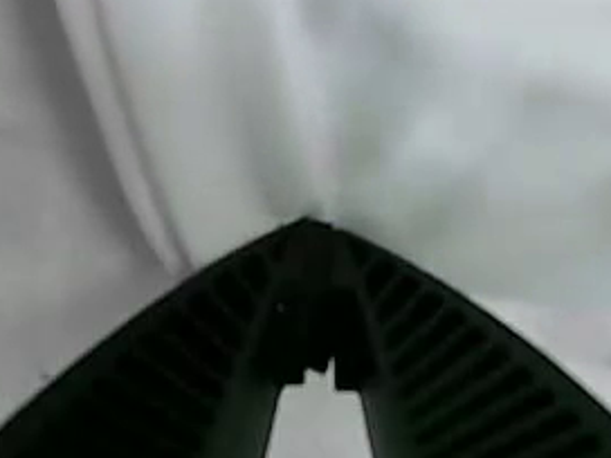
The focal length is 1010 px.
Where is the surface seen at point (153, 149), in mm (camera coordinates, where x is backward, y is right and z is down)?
(-128, -19, -10)

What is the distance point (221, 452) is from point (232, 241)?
0.041m

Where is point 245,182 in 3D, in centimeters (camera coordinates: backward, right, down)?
(-13.7, -0.8, -0.6)

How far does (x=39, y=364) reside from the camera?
137 mm

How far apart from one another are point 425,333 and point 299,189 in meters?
0.029

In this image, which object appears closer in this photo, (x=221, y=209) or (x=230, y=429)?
(x=230, y=429)

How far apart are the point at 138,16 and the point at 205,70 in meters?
0.013

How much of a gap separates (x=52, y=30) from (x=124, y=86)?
10 millimetres

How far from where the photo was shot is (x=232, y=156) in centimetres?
13.5

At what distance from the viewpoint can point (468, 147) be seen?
118mm

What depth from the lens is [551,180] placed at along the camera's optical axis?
0.394 ft

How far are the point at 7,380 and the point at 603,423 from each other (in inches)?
2.99

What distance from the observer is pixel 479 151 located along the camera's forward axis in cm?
11.8

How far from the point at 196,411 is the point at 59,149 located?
37mm

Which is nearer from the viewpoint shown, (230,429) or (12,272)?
(230,429)

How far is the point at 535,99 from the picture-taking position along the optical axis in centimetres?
11.7

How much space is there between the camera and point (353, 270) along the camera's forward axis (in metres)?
0.129

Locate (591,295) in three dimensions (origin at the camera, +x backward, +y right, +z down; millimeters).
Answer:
(-127, 36, 8)

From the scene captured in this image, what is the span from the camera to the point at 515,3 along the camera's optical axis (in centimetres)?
11.3

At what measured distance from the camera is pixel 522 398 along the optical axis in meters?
0.108
